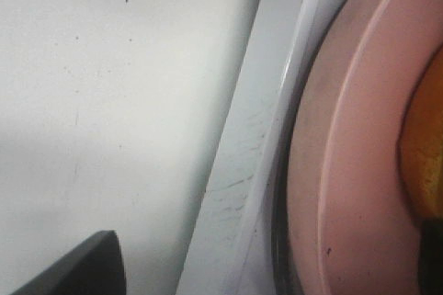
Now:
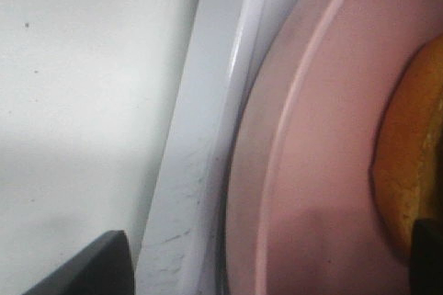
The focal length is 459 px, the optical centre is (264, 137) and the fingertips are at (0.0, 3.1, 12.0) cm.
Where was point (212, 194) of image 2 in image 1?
[272, 147]
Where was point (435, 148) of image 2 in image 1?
out of view
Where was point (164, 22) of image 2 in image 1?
[230, 8]
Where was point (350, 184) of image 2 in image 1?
[381, 153]
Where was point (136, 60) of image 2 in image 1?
[206, 37]
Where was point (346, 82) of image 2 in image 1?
[383, 64]
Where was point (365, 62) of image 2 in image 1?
[400, 49]
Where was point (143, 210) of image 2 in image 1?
[207, 163]
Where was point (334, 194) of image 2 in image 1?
[368, 161]
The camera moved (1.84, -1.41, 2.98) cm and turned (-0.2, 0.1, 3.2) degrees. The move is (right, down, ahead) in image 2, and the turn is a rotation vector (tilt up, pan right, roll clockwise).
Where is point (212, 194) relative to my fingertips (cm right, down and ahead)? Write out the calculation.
Same point in image 1: (272, 147)
Lens distortion: small
With the camera's turn undone = (272, 147) rotated by (0.2, -0.1, -3.2) degrees = (272, 145)
Parallax in x = 272 − 212 = 60 px
Pixels from centre = 272 − 264 = 8 px
Depth = (focal length × move right − pixels from centre × move ahead) / parallax = (459 × 1.84 − 8 × 2.98) / 60 = (844.56 − 23.84) / 60 = 820.72 / 60 = 13.7 cm
Right of the camera = (x − centre x) × depth / focal length = (212 − 264) × 13.7 / 459 = -1.6 cm
Down from the camera = (y − centre y) × depth / focal length = (194 − 137) × 13.7 / 459 = 1.7 cm
Offset = (right, down, depth) − fingertips = (-1.6, 1.7, 13.7) − (0.0, 3.1, 12.0) = (-1.6, -1.4, 1.7) cm
Would the fingertips close on that exact spot? no
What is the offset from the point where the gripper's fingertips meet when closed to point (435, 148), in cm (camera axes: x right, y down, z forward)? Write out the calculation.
Same point in image 1: out of view, so can't triangulate
Depth by eye ≈ 15.9 cm
Right of the camera = (x − centre x) × depth / focal length = (435 − 264) × 15.9 / 459 = 5.9 cm
Down from the camera = (y − centre y) × depth / focal length = (148 − 137) × 15.9 / 459 = 0.4 cm
Offset = (right, down, depth) − fingertips = (5.9, 0.4, 15.9) − (0.0, 3.1, 12.0) = (5.9, -2.7, 3.9) cm
Would the fingertips close on that exact spot? no
